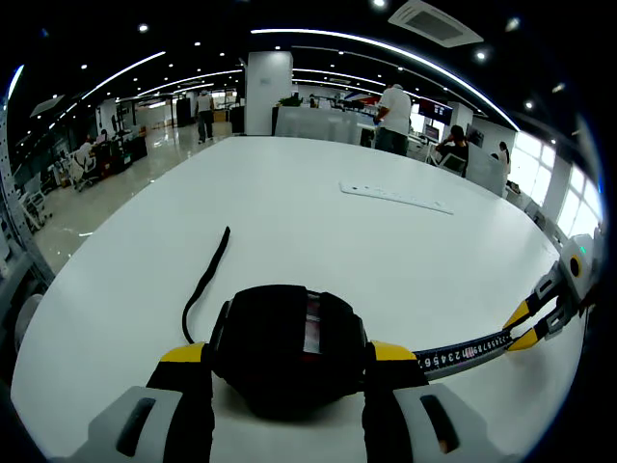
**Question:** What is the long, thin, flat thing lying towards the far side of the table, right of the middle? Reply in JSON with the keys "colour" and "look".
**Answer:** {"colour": "white", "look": "long thin flat strip with small marks on it"}

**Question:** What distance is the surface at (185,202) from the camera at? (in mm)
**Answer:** 315

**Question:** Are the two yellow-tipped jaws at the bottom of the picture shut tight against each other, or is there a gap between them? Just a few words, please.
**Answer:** Open, with an object between them

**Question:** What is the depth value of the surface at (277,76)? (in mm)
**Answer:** 4023

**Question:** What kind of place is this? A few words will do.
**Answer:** A large open-plan office

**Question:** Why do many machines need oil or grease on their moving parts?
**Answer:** It reduces friction, so the parts wear less and stay cooler.

